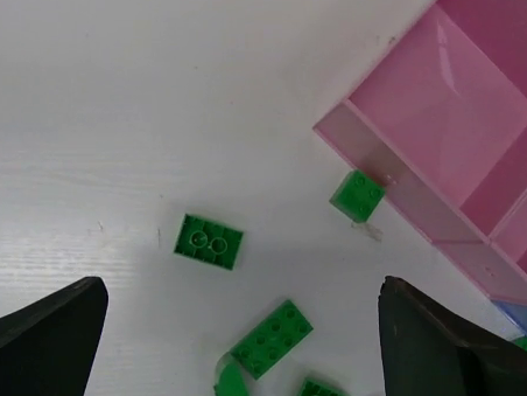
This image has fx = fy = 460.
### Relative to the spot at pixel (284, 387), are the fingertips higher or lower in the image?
In the image, the fingertips appear higher than the spot at pixel (284, 387).

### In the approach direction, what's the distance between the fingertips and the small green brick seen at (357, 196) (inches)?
7.1 inches in the pointing direction.

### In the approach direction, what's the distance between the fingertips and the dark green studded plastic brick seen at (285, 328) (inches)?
3.8 inches in the pointing direction.

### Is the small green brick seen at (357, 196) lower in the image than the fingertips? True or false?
False.

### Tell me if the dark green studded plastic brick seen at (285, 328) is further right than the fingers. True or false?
true

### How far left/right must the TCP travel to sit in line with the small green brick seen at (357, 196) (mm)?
Something like 95 millimetres to the right.

